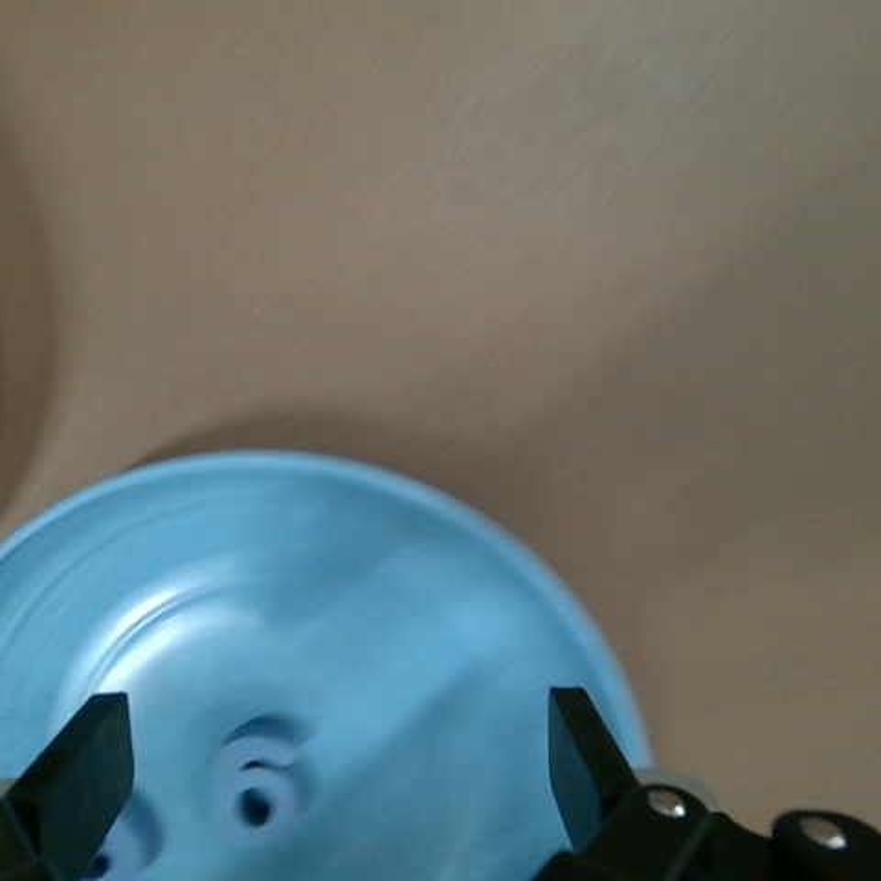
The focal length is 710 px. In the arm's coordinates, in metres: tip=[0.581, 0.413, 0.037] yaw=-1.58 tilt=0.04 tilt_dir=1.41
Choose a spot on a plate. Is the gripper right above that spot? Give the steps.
Plate: pixel (334, 650)
Going straight down, the gripper lands at: (351, 644)
Gap right in the picture ≈ -0.004 m
Gap up in the picture ≈ -0.002 m
Picture right, in the arm's axes = (cos(yaw), sin(yaw)) = (cos(-1.58), sin(-1.58)) = (-0.009, -1.000)
Picture up, in the arm's axes = (-sin(yaw), cos(yaw)) = (1.000, -0.009)
Move = gap right × picture right + gap up × picture up = -0.004 × (-0.009, -1.000) + (-0.002) × (1.000, -0.009) = (-0.002, 0.004) m
Goal = tip + move = (0.581, 0.413) + (-0.002, 0.004) = (0.579, 0.417) m
Length of the move = √((-0.002)² + 0.004²) = 0.004 m
Lined up (within 0.02 m)? 0.004 < 0.02, so yes
